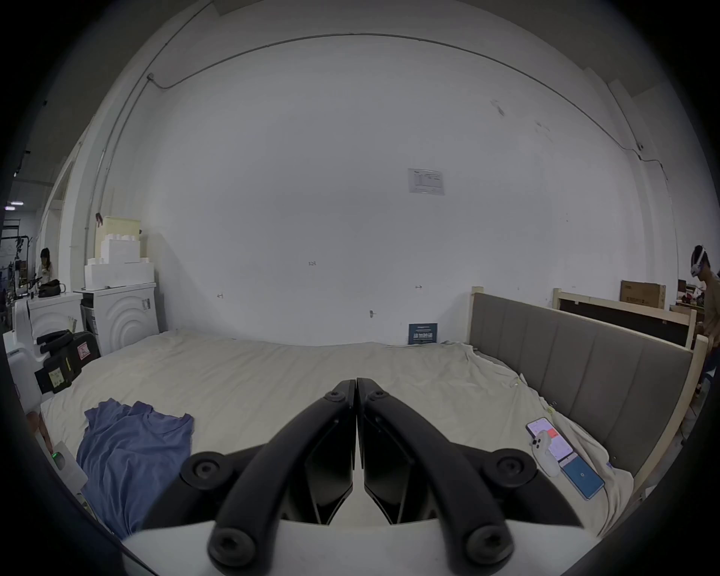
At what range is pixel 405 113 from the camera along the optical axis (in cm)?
109.5

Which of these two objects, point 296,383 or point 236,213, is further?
point 236,213

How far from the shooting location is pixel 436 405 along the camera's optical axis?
1.929 feet

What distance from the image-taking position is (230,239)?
46.41 inches

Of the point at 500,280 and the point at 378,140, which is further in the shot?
the point at 500,280

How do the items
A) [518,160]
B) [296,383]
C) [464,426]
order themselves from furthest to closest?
[518,160]
[296,383]
[464,426]

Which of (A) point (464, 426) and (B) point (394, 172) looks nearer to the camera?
(A) point (464, 426)

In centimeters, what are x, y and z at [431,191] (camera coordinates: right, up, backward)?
(43.0, 58.8, -115.5)

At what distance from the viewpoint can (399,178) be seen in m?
1.148

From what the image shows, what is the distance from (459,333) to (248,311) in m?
1.338

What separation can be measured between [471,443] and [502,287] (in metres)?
1.111

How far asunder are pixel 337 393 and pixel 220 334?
1.506 m

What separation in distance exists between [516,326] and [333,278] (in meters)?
0.954

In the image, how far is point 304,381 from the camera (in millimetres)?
750

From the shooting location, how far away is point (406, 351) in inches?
42.07

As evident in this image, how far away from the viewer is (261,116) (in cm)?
109.1

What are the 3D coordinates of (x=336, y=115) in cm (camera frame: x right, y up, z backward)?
(-16.1, 114.2, -110.0)

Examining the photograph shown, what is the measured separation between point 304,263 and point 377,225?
1.548ft

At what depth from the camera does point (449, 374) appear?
76.9 cm

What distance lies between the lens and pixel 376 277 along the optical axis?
1.203m

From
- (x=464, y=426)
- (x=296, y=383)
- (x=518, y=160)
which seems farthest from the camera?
(x=518, y=160)

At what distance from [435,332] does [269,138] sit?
5.441 feet

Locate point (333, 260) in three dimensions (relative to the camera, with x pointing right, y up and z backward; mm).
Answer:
(-151, 157, -1194)
